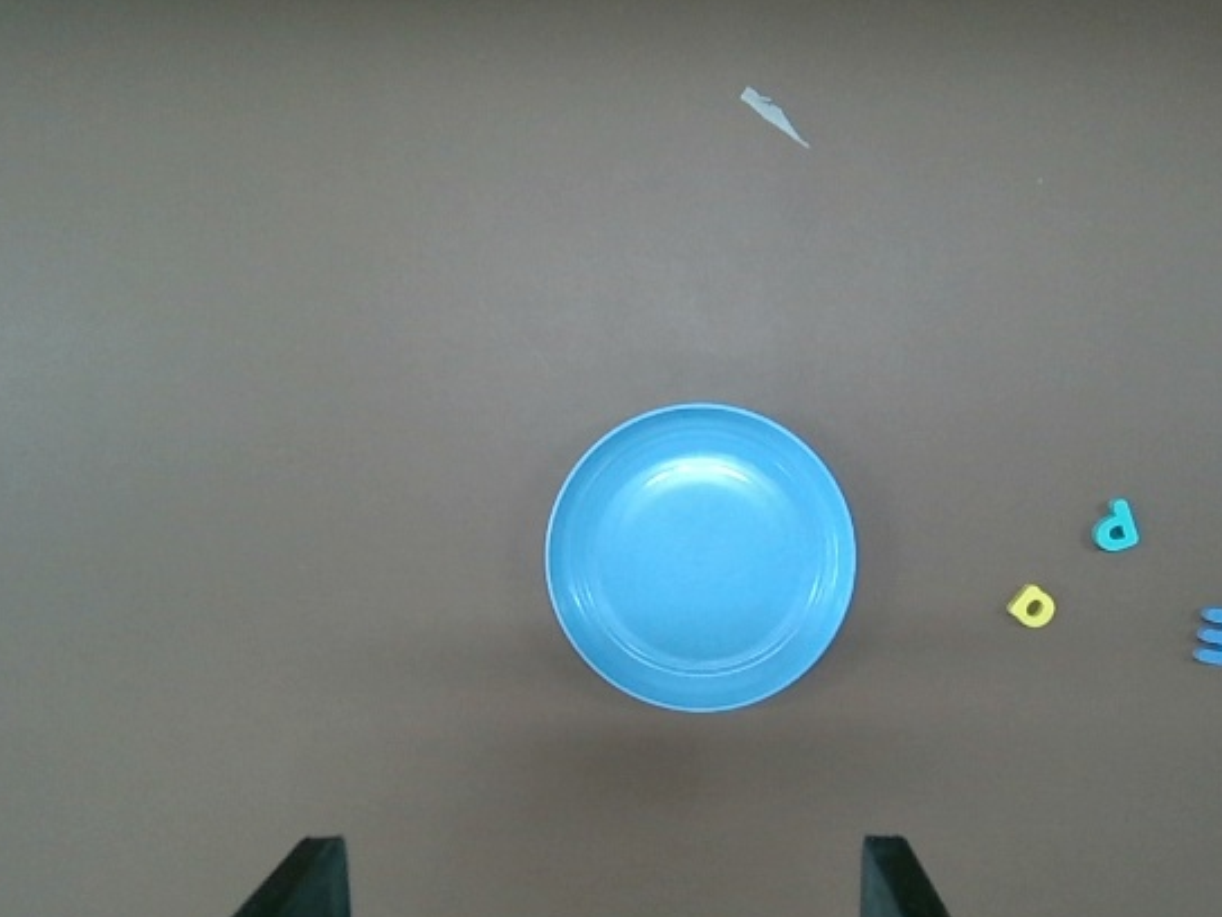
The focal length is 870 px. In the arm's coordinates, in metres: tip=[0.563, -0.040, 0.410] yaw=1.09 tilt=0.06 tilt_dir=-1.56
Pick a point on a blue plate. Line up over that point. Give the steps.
Blue plate: at (697, 538)
Spot straight below the gripper: (681, 548)
Offset right in the image ≈ 0.010 m
Offset up in the image ≈ 0.006 m
Image right, in the arm's axes = (cos(yaw), sin(yaw)) = (cos(1.09), sin(1.09)) = (0.462, 0.887)
Image up, in the arm's axes = (-sin(yaw), cos(yaw)) = (-0.887, 0.462)
Move = offset right × image right + offset up × image up = 0.010 × (0.462, 0.887) + 0.006 × (-0.887, 0.462) = (-0.001, 0.012) m
New position = tip + move = (0.563, -0.040) + (-0.001, 0.012) = (0.562, -0.028) m
Length of the move = √((-0.001)² + 0.012²) = 0.012 m
Lined up already (within 0.02 m)? 0.012 < 0.02, so yes
